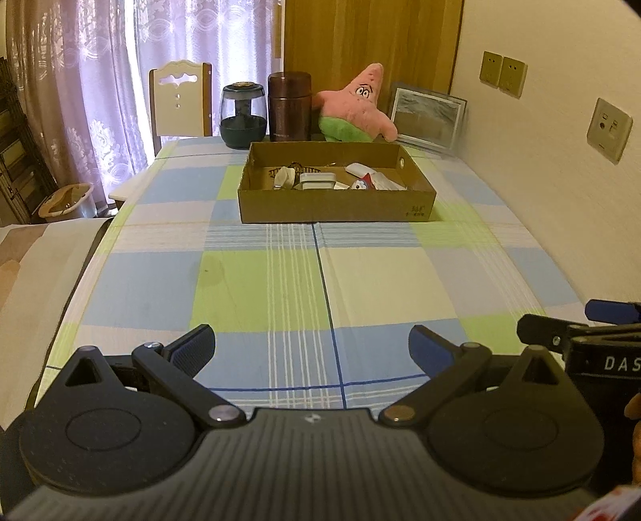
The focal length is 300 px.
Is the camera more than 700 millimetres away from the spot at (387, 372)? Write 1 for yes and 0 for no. 0
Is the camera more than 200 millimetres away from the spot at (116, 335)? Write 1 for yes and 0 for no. 1
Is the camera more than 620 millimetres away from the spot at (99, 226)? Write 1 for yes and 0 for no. 1
